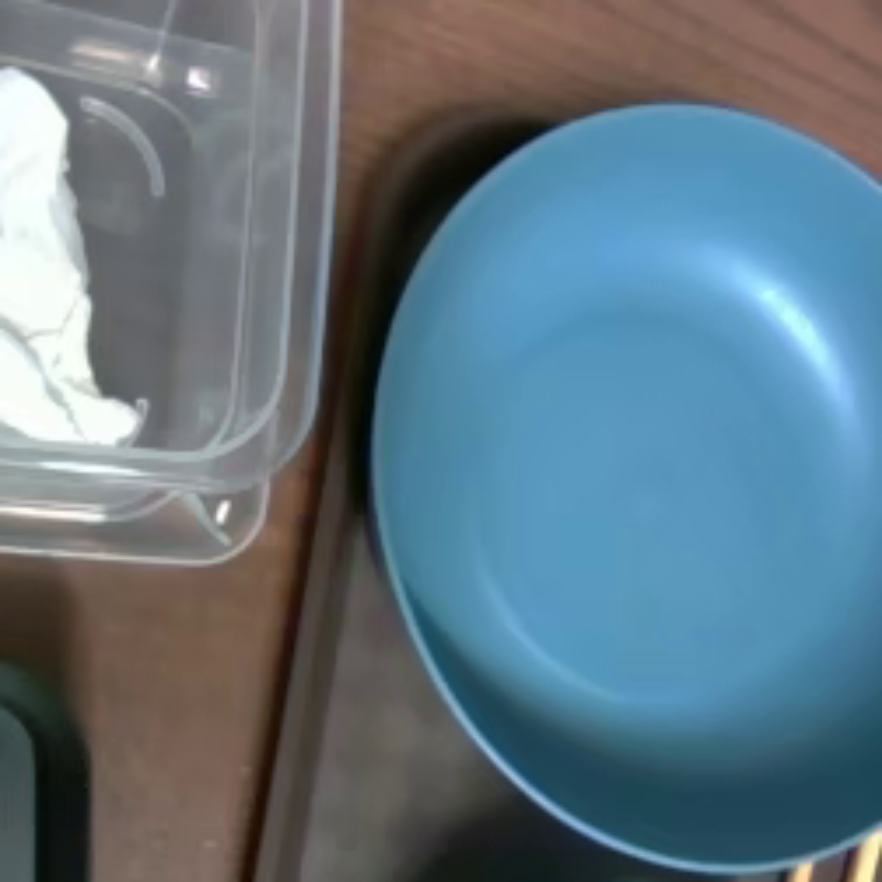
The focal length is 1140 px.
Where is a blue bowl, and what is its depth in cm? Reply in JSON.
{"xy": [698, 460], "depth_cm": 34.7}
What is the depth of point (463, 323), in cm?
31.1
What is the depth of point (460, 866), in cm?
31.3
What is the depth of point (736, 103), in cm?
36.9
